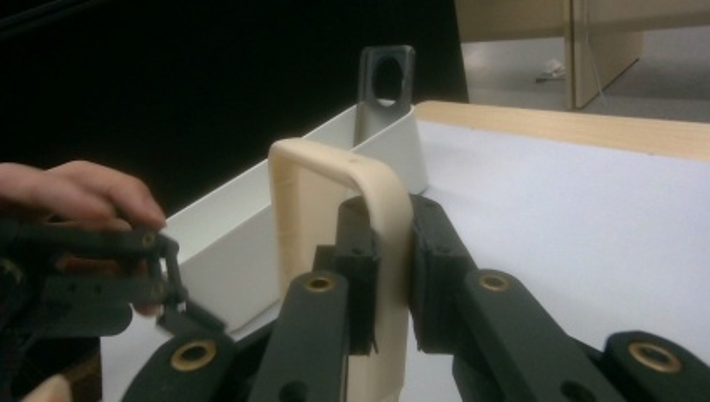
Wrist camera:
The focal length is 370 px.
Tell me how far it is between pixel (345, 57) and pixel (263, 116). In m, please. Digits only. 0.334
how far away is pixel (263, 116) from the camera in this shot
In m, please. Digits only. 0.946
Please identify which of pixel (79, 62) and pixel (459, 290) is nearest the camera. pixel (459, 290)
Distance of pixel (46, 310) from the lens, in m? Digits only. 0.139
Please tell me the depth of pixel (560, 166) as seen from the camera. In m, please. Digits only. 0.358
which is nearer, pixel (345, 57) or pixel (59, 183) pixel (59, 183)
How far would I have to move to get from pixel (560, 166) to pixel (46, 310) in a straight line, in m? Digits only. 0.397
